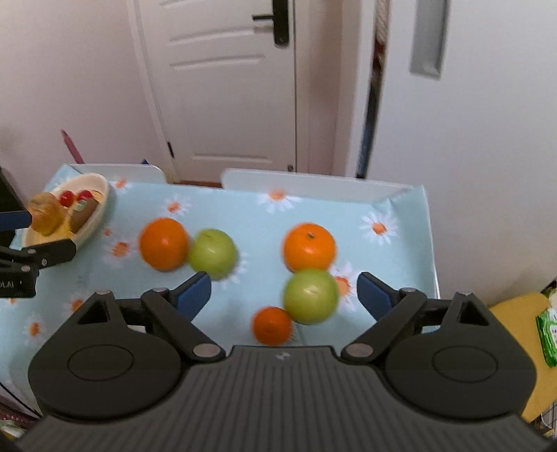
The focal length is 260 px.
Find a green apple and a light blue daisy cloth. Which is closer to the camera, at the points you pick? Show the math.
Green apple: at (310, 297), depth ≈ 21.1 cm
Light blue daisy cloth: at (383, 239), depth ≈ 30.6 cm
Depths: 21.1 < 30.6
Closer to the camera: green apple
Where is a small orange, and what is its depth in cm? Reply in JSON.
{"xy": [271, 324], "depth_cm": 21.2}
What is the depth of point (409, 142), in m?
0.35
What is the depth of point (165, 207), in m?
0.36
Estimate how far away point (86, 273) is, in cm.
27.9
